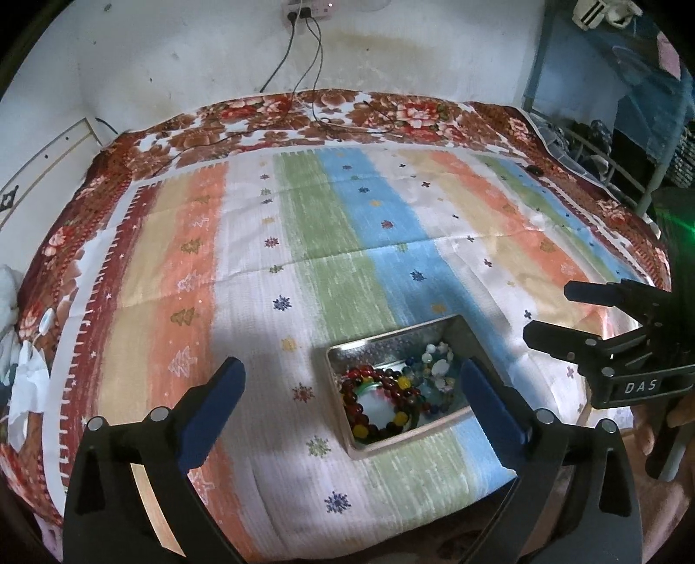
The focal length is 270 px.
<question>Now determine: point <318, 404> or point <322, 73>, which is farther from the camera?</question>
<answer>point <322, 73></answer>
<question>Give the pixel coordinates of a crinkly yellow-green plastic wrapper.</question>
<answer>No crinkly yellow-green plastic wrapper in view, so I can't say.</answer>
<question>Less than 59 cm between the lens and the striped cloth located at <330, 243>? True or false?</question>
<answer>true</answer>
